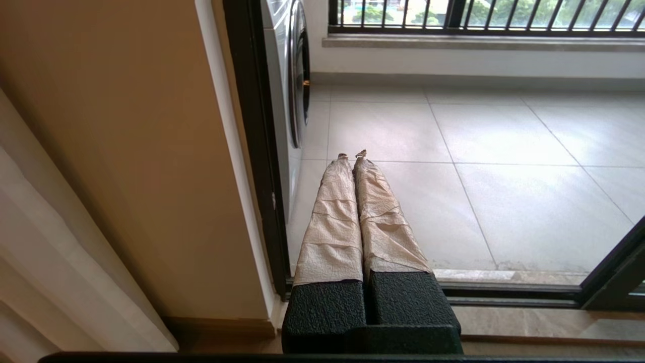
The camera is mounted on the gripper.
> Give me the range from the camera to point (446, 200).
1375 millimeters
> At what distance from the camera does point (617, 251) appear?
894 millimeters
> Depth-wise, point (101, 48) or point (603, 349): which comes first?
point (101, 48)
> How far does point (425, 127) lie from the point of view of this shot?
1773 millimeters
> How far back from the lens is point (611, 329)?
906 millimeters
